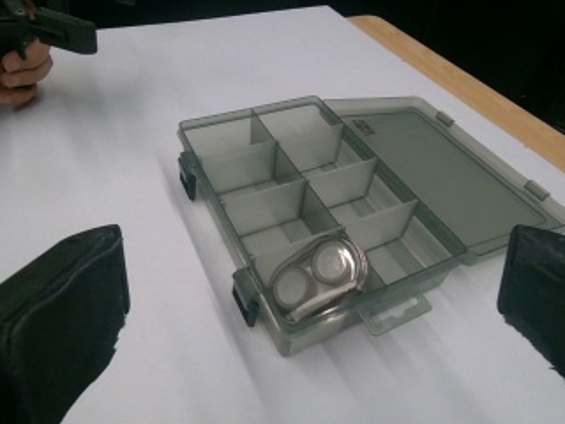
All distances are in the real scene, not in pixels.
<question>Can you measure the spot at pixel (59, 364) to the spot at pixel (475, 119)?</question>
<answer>Straight line: 18.0 inches.</answer>
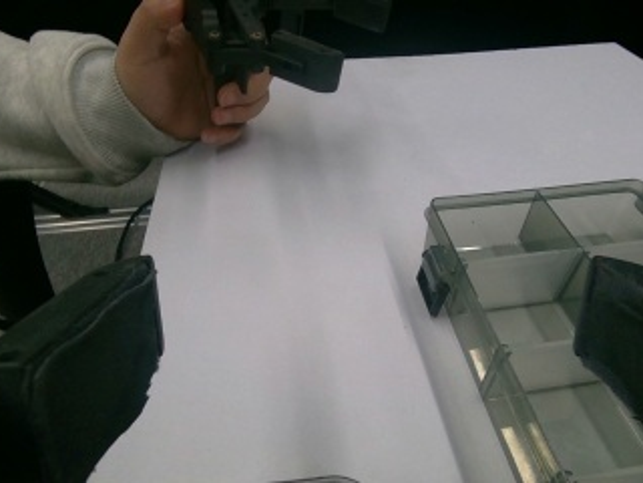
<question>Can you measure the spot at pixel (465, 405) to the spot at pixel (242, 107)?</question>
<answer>Straight line: 9.8 inches.</answer>
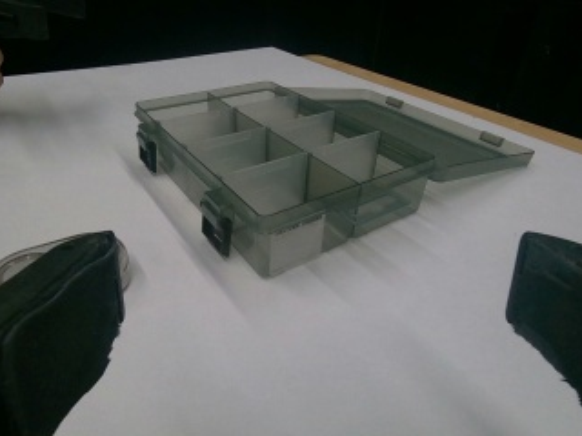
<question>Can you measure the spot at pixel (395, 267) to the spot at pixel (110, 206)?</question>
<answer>Straight line: 7.5 inches.</answer>
